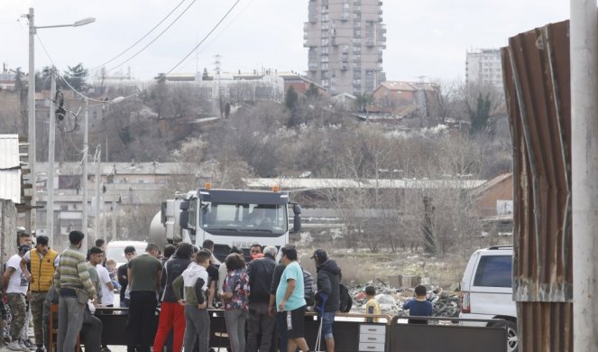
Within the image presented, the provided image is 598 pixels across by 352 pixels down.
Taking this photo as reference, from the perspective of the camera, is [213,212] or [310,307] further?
[213,212]

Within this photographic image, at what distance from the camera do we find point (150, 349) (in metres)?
17.0

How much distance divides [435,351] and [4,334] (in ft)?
23.3

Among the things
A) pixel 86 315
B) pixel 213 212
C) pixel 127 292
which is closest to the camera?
pixel 86 315

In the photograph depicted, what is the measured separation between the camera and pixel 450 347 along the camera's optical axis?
636 inches

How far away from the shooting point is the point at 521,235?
931 centimetres

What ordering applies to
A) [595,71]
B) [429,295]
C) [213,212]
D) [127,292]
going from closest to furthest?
1. [595,71]
2. [127,292]
3. [213,212]
4. [429,295]

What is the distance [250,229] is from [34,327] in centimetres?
1253

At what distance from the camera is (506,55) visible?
9336mm

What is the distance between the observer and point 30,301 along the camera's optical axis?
700 inches

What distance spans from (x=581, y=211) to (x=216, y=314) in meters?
10.1

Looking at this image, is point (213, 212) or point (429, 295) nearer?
point (213, 212)

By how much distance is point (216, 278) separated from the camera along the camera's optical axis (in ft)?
60.1

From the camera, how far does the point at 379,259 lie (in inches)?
3054

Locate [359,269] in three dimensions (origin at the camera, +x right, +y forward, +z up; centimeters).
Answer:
(308, 5950, -476)

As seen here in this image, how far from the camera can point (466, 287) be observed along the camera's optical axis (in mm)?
19844

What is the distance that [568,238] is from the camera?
350 inches

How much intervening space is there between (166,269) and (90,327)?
1.34 metres

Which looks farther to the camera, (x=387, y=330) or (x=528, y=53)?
(x=387, y=330)

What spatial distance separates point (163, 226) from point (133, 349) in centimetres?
2114

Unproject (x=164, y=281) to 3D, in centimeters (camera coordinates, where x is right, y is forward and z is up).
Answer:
(-191, 1658, -149)

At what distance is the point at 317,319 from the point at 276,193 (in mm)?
13180

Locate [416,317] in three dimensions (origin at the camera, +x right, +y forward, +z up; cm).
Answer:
(161, 1605, -194)
